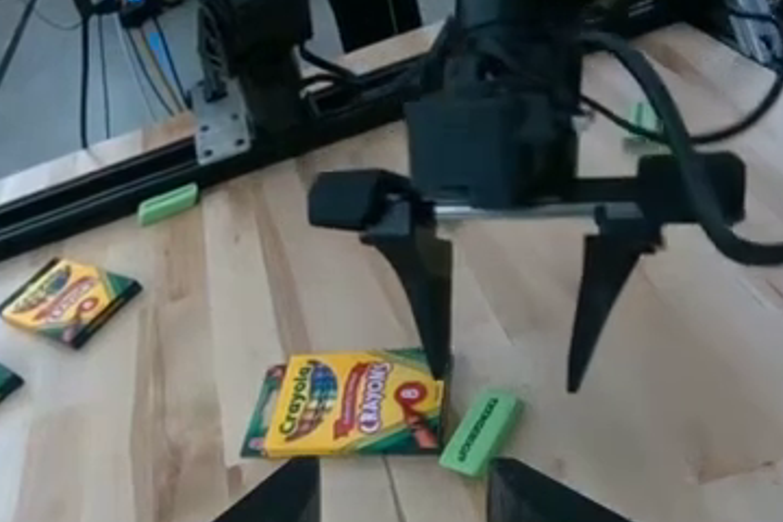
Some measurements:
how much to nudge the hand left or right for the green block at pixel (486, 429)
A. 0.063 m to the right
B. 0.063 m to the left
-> A
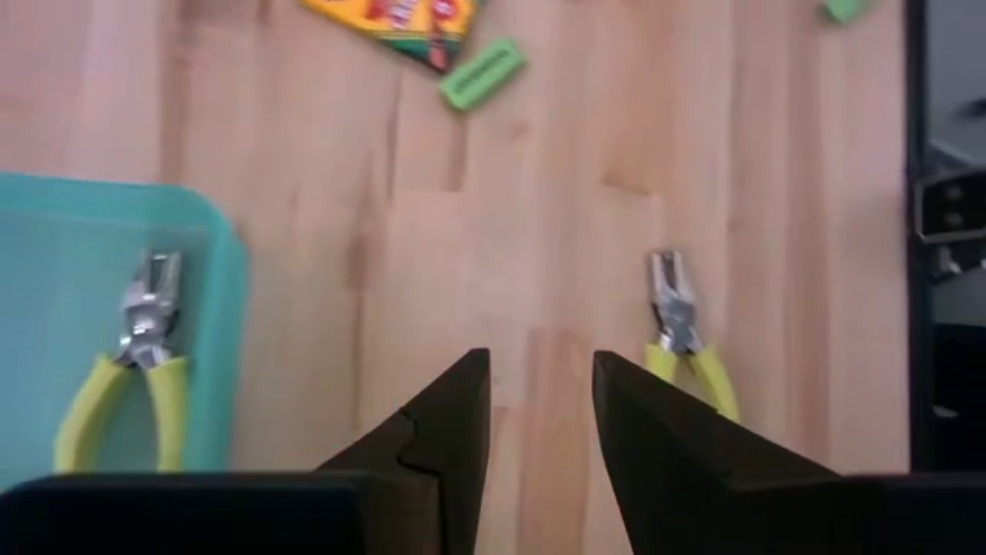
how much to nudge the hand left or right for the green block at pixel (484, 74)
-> 0.019 m to the left
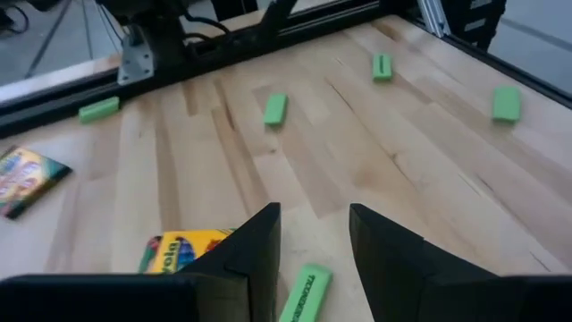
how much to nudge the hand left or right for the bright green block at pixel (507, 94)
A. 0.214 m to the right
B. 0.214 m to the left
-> A
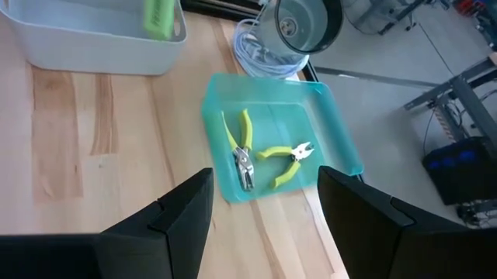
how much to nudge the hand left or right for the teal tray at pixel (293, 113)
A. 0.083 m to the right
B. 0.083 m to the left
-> A
